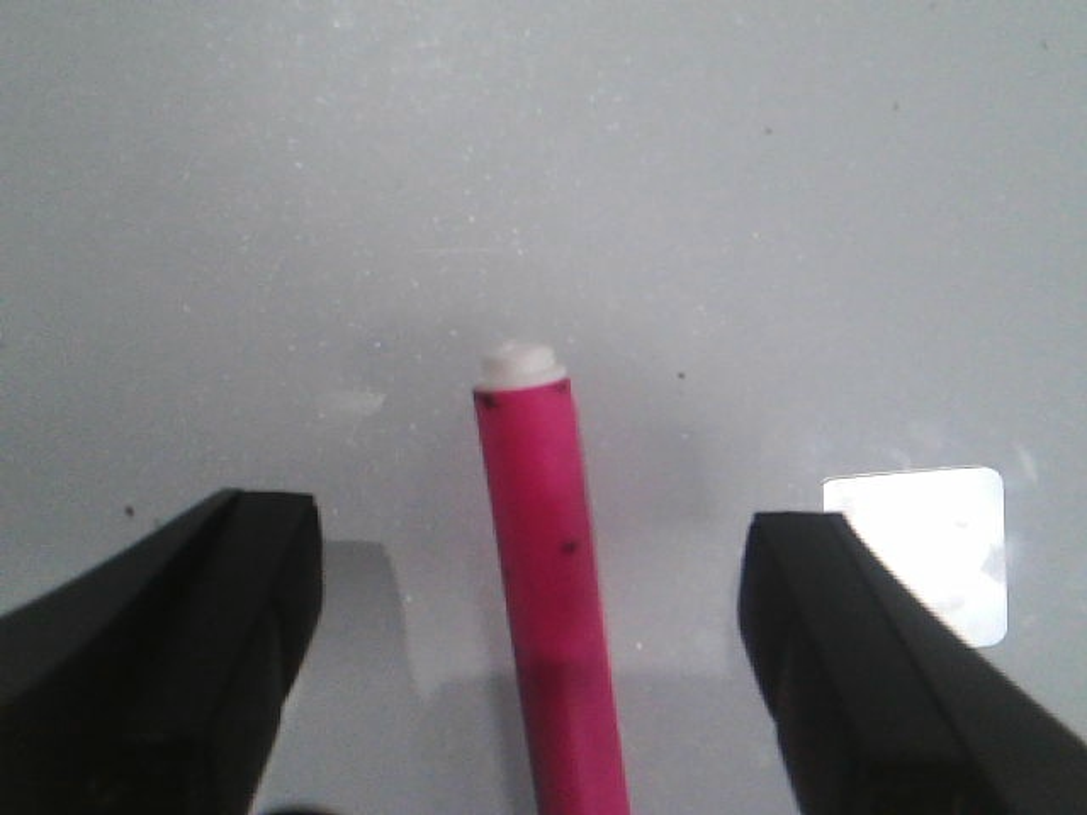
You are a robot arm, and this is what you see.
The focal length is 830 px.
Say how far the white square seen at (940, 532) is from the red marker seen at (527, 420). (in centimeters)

approx. 7.5 centimeters

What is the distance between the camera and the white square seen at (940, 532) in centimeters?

approx. 14.4 centimeters

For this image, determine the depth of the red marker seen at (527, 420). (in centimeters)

approx. 13.0 centimeters

